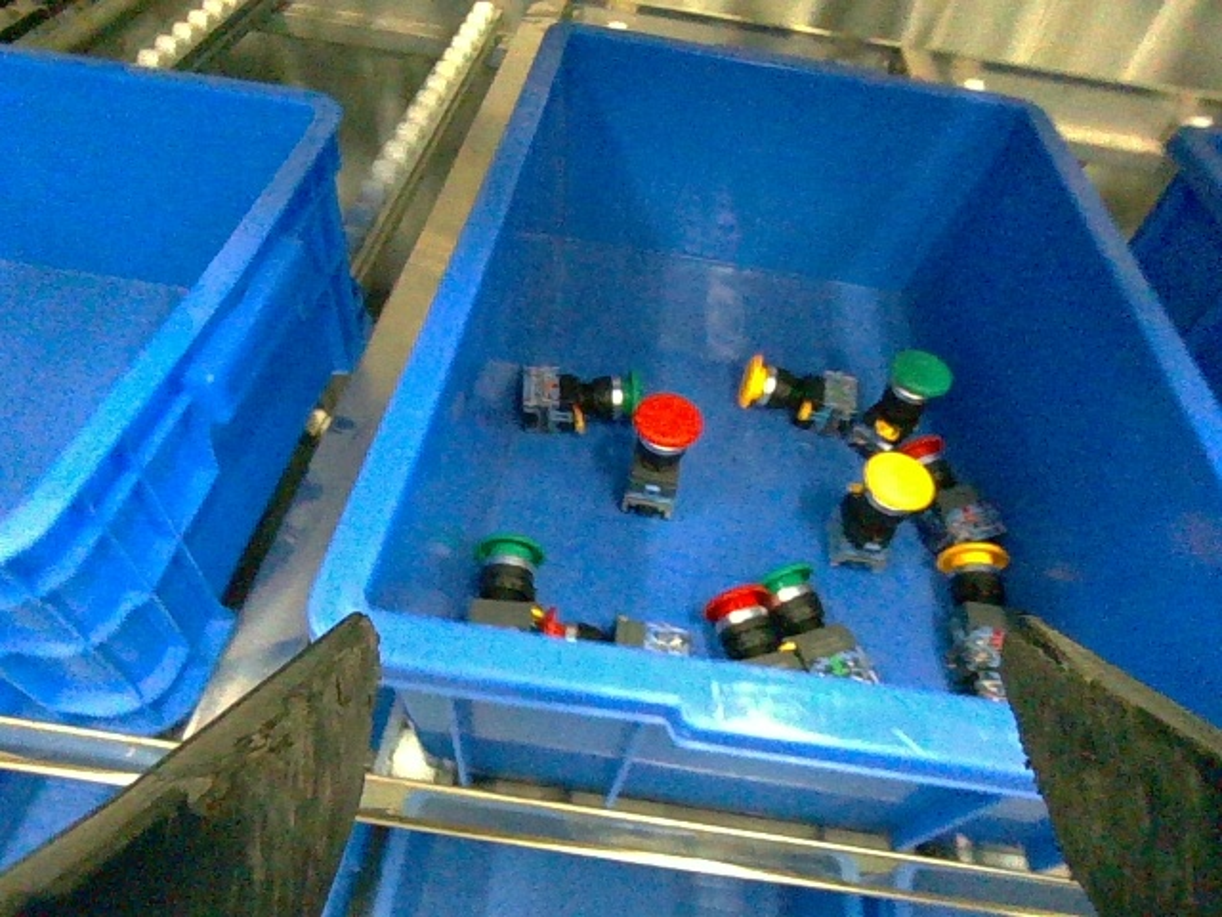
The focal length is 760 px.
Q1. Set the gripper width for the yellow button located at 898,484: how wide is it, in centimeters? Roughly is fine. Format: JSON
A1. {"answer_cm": 4}

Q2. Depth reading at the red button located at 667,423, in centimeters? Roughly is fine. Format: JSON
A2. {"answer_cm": 42}

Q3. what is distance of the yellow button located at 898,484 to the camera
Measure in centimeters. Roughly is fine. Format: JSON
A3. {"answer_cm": 41}

